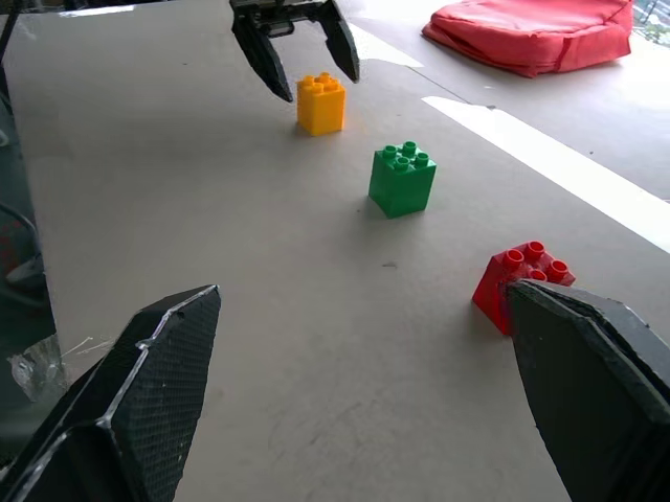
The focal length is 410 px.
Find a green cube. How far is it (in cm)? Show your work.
Position in the image: (403, 169)
Edges: (396, 216), (408, 141)
Span in the image = sqrt((408 - 396)**2 + (216 - 141)**2) = 76 px
True span ~ 5.2 cm
Depth = focal length * true span / span in the image = 410 * 5.2 / 76 = 28.1 cm
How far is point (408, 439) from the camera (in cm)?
17.8
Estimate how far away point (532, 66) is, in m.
0.464
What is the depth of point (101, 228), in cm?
26.4
